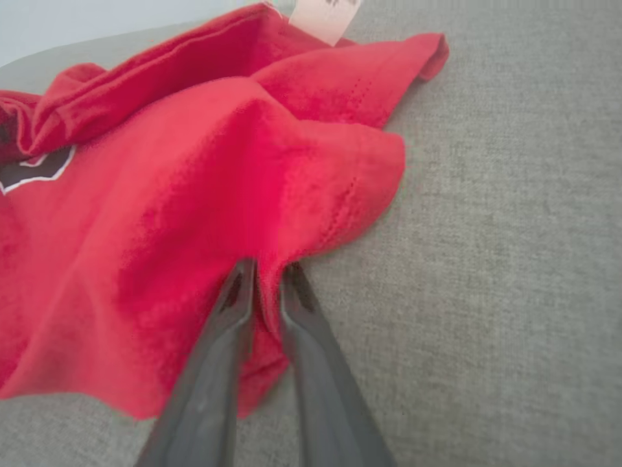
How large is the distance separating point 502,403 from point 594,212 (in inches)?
2.87

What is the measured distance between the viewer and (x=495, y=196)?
0.12 m

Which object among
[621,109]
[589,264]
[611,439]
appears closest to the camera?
[611,439]

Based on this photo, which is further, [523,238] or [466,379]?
[523,238]

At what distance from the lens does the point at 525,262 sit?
4.13 inches

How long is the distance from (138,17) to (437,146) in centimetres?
41.9

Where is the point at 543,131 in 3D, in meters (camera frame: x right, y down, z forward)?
(0.094, -0.041, 0.136)

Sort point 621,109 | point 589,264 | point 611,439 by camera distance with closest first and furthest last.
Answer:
1. point 611,439
2. point 589,264
3. point 621,109

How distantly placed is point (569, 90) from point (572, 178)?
56 mm

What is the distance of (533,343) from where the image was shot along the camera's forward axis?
0.303 ft

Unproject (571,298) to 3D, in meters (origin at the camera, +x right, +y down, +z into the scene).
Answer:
(0.075, 0.019, 0.098)

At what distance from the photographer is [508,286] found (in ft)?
0.33

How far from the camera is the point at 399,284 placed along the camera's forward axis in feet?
0.34

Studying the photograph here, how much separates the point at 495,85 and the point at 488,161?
2.05 inches

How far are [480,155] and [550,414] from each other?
0.09 meters

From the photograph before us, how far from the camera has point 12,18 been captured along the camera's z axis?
388mm

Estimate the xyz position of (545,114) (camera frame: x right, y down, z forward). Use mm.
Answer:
(99, -50, 142)

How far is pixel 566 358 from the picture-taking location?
3.54 inches

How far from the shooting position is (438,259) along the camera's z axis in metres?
0.11

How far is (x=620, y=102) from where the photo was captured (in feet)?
0.47

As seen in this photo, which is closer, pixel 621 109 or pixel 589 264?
pixel 589 264

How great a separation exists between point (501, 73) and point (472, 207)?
0.287 ft
